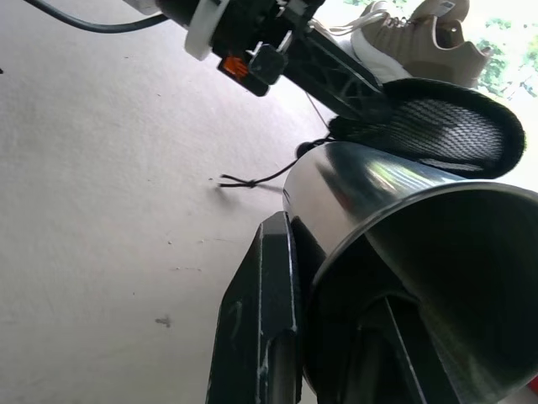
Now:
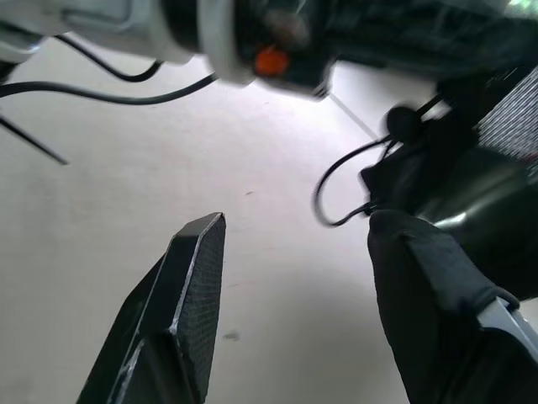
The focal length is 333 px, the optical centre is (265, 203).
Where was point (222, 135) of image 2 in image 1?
[184, 114]
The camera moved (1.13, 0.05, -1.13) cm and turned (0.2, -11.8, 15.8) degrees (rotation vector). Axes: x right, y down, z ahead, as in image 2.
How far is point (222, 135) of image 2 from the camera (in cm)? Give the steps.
In image 1: (184, 114)
Lens distortion: small
Corrected for the turn = (184, 114) rotated by (-0.2, 11.8, -15.8) degrees = (233, 134)
Shift in x = 233 − 222 = 11 px
Pixels from centre = 233 − 265 = -32 px
Depth = (focal length × move right − pixels from centre × move ahead) ÷ shift = (333 × 1.13 − (-32) × (-1.13)) ÷ 11 = (376.29 − 36.16) ÷ 11 = 340.13 ÷ 11 = 30.9 cm
